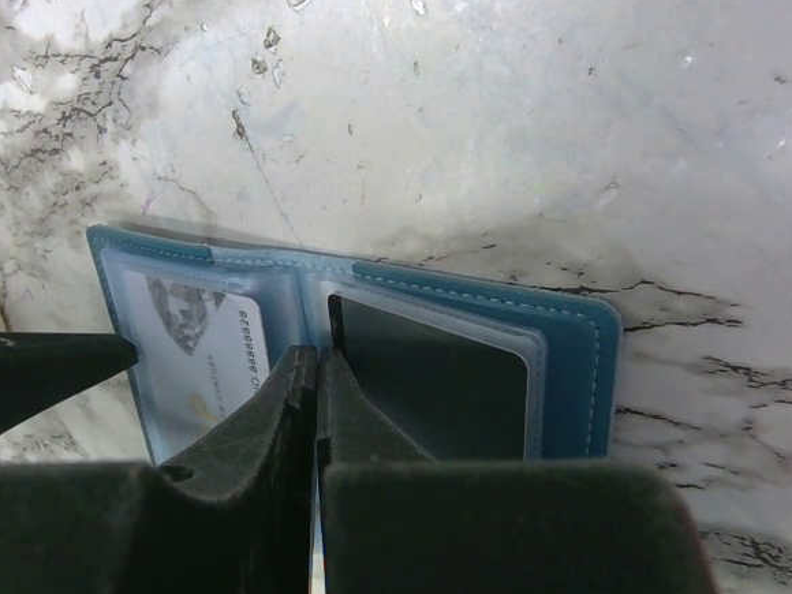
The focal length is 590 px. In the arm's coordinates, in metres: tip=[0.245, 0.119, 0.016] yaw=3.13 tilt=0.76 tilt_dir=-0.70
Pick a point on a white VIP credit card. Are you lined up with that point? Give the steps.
White VIP credit card: at (198, 332)
Going straight down, the gripper lands at: (334, 348)
Gap right in the image ≈ -0.035 m
Gap up in the image ≈ 0.001 m
Image right, in the arm's axes = (cos(yaw), sin(yaw)) = (cos(3.13), sin(3.13)) = (-1.000, 0.012)
Image up, in the arm's axes = (-sin(yaw), cos(yaw)) = (-0.012, -1.000)
Move = gap right · image right + gap up · image up = -0.035 · (-1.000, 0.012) + 0.001 · (-0.012, -1.000) = (0.035, -0.001) m
Goal = tip + move = (0.245, 0.119) + (0.035, -0.001) = (0.280, 0.118) m
Distance to move = √(0.035² + (-0.001)²) = 0.035 m
Lined up (within 0.02 m)? 0.035 ≥ 0.02, so no
